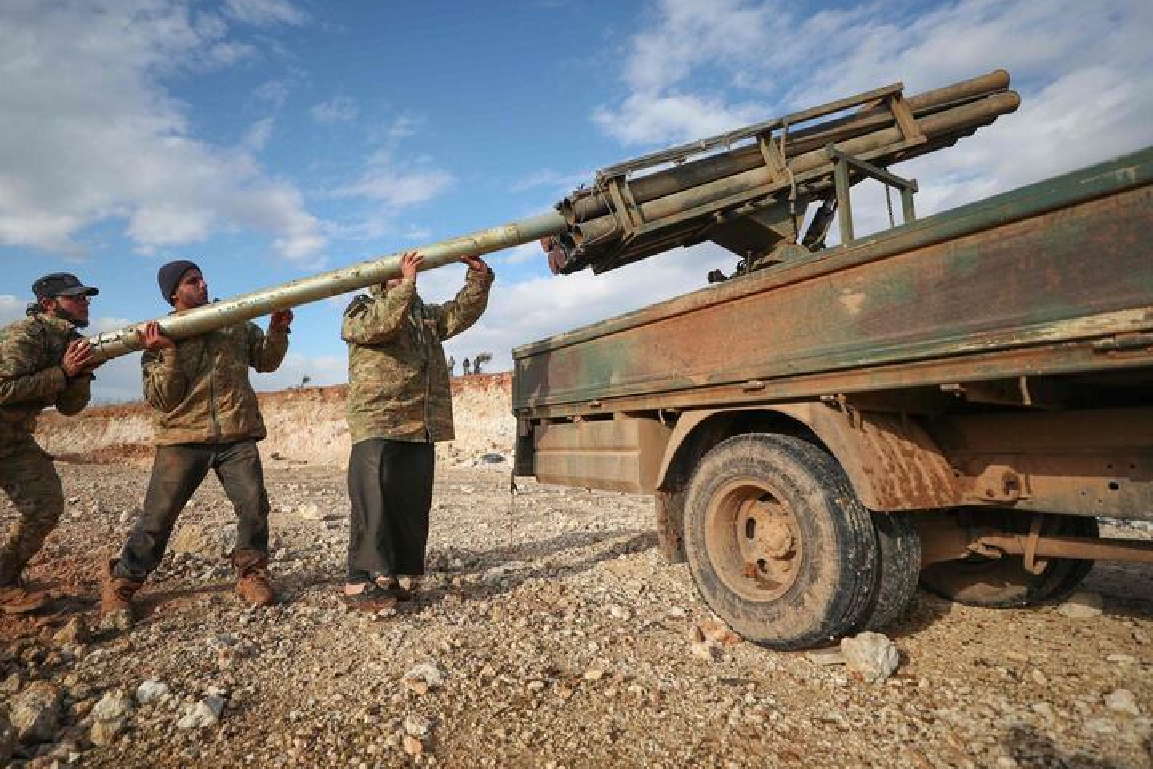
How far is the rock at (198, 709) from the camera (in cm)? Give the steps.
Endpoints: (177, 726), (226, 701)
Physical size ≈ 19.6 cm
Size in the image = √((226 − 177)² + (726 − 701)²) = 55 px
Focal length ≈ 590 px
Depth = focal length × physical size / size in the image = 590 × 19.6 / 55 = 210.3 cm
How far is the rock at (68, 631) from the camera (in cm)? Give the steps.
Endpoints: (52, 636), (89, 636)
Physical size ≈ 17.6 cm
Size in the image = 89 − 52 = 37 px
Depth = focal length × physical size / size in the image = 590 × 17.6 / 37 = 280.6 cm
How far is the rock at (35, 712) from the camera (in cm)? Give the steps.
Endpoints: (35, 682), (35, 743)
Physical size ≈ 20.9 cm
Size in the image = 743 − 682 = 61 px
Depth = focal length × physical size / size in the image = 590 × 20.9 / 61 = 202.1 cm
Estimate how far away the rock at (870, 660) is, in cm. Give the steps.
Endpoints: (842, 655), (900, 655)
Physical size ≈ 23.1 cm
Size in the image = 900 − 842 = 58 px
Depth = focal length × physical size / size in the image = 590 × 23.1 / 58 = 235.0 cm
